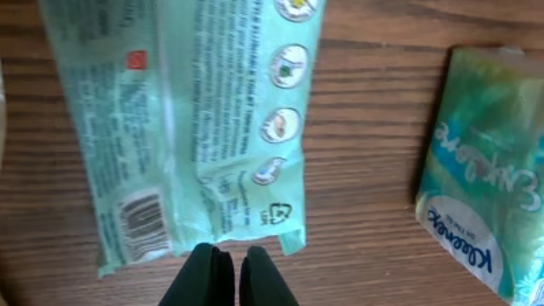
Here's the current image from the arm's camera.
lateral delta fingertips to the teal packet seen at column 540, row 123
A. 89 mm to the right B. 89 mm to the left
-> A.
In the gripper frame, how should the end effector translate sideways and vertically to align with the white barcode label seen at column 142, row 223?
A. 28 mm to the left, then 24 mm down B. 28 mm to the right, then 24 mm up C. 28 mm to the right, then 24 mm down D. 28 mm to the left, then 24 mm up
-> A.
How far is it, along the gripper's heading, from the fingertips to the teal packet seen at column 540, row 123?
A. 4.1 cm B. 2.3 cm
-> A.
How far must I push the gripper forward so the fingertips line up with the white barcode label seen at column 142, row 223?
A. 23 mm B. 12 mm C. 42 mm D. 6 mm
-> C.
